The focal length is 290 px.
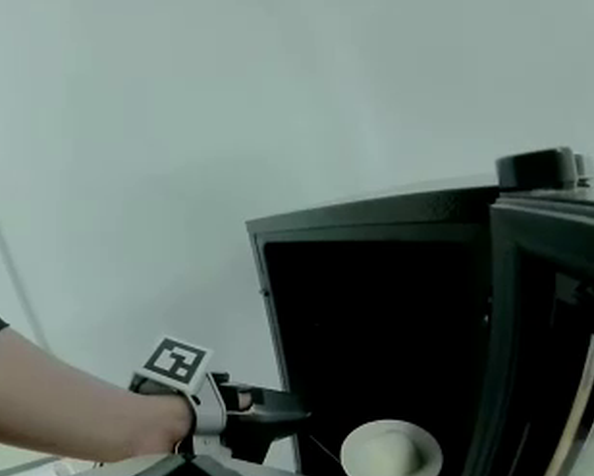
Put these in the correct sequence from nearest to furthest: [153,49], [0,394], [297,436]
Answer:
[0,394] < [297,436] < [153,49]

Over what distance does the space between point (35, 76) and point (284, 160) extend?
26.90 inches

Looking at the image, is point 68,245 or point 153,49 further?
point 153,49

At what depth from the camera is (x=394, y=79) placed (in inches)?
28.54

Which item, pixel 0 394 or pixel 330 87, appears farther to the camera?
pixel 330 87

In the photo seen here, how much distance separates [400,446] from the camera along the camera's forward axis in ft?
1.245

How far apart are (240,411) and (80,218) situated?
0.586m

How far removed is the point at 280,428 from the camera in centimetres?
27.6

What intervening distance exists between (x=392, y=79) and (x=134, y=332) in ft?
2.893

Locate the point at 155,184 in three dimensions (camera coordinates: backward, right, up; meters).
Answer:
(-0.659, -0.328, 0.145)

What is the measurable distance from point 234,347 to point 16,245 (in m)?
0.629

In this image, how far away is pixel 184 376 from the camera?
240 millimetres

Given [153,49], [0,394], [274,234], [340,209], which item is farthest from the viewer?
[153,49]

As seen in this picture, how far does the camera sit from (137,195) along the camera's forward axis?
2.084 feet

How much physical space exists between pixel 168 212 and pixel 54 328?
0.407m

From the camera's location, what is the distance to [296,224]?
1.103 feet

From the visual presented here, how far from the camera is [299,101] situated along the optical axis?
0.889 m

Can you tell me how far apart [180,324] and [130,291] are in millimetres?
156

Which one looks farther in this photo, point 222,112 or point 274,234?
point 222,112

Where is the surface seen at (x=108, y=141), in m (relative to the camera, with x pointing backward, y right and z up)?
(-0.605, -0.419, 0.256)

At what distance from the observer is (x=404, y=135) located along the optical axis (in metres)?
0.757

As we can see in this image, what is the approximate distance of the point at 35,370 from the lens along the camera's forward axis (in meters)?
0.148

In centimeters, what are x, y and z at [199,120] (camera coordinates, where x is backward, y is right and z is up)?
(-72.8, -22.8, 31.0)
